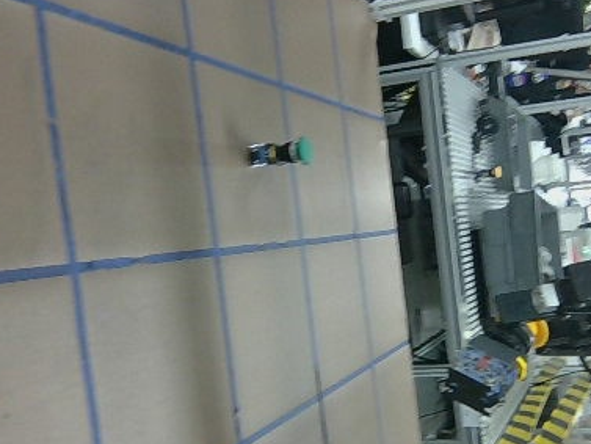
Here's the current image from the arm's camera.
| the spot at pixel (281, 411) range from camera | 100.3 centimeters |
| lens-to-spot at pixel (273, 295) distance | 101.3 centimeters |
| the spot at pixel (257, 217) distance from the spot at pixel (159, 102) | 23.4 centimeters |
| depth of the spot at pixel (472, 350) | 62.0 centimeters |
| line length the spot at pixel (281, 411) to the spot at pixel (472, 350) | 44.7 centimeters |
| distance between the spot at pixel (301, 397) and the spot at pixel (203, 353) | 26.2 centimeters |
